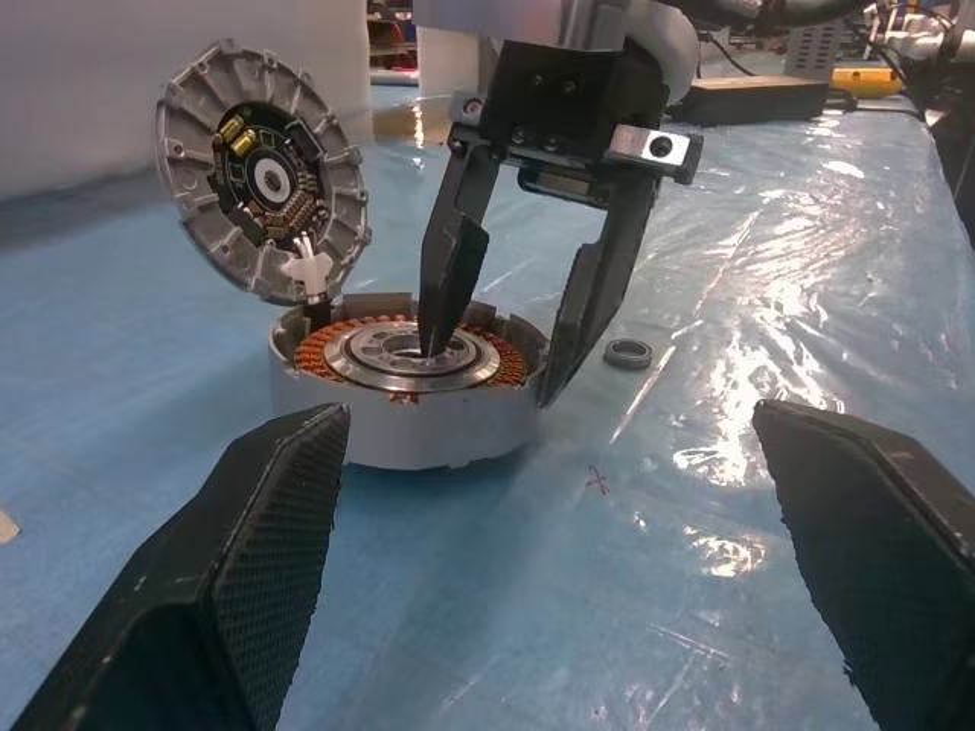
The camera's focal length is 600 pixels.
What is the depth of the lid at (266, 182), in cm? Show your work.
Actual size ≈ 8.5 cm
Edges: (189, 66), (339, 292)
Size in the image = √((339 - 189)² + (292 - 66)²) = 271 px
Depth = focal length · actual size / size in the image = 600 · 8.5 / 271 = 18.8 cm
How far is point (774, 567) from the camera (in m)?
0.17
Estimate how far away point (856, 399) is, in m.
0.24
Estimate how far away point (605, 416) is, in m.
0.24
